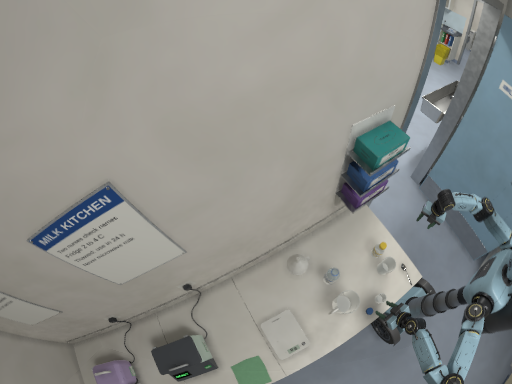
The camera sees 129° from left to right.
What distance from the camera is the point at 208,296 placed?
1117mm

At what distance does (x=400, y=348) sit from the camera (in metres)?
1.406

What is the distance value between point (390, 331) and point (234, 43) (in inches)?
74.53

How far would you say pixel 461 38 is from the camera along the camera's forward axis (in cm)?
331.8

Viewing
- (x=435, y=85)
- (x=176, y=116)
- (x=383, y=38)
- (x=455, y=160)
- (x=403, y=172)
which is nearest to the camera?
(x=176, y=116)

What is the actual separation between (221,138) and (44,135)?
0.358 m

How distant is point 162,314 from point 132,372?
1.376ft

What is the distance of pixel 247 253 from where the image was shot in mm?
1044

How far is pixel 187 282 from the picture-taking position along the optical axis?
0.979m

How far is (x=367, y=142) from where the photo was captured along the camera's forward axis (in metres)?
0.704

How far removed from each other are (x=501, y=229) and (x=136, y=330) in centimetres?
199.0

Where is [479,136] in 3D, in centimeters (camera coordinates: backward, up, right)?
(-121.2, 46.5, 187.3)

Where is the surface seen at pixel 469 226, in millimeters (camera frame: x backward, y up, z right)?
(-1607, -357, 2211)

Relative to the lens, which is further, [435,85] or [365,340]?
[435,85]

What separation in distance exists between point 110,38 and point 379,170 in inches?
32.47

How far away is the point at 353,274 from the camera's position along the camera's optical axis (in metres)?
1.073

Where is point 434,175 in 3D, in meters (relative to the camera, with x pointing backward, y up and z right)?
(-1.912, 0.176, 1.907)

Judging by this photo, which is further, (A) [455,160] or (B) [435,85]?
(B) [435,85]

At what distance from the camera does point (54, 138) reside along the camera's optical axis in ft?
0.899

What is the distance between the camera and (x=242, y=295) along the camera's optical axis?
1102mm

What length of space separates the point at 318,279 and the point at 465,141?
5.906ft

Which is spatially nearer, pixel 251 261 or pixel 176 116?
pixel 176 116

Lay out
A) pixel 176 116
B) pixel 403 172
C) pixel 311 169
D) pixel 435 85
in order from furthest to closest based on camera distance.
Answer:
pixel 435 85, pixel 403 172, pixel 311 169, pixel 176 116
